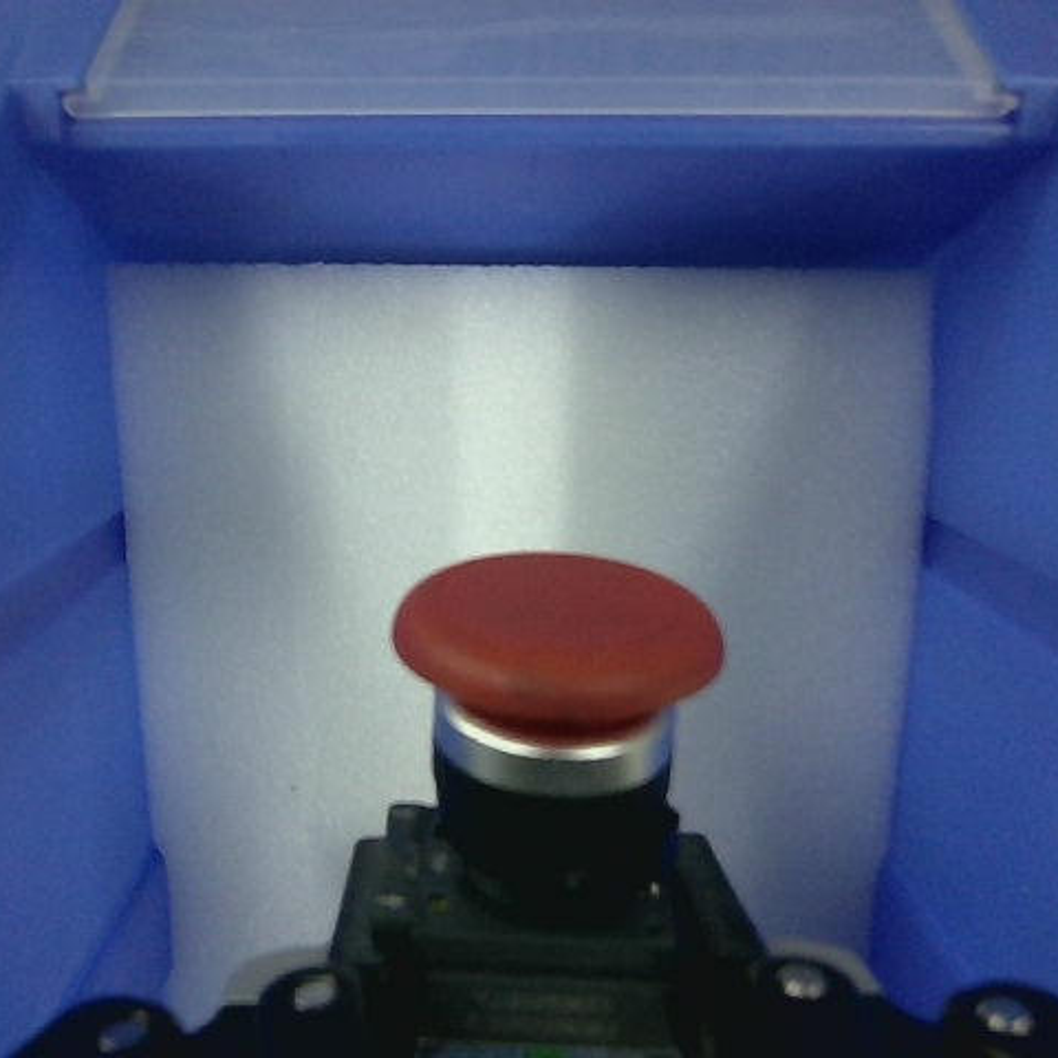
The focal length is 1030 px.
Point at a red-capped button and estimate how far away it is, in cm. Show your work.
Location: (554, 649)
Opposite edges: (395, 646), (721, 646)
Apparent span = 721 − 395 = 326 px
Physical span ≈ 4.2 cm
Depth = focal length × physical span ÷ apparent span = 1030 × 4.2 ÷ 326 = 13.3 cm
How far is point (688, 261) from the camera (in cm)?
21.1
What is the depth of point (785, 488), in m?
0.222
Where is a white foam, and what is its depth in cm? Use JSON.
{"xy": [340, 430], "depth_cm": 22.2}
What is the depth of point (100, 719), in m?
0.211
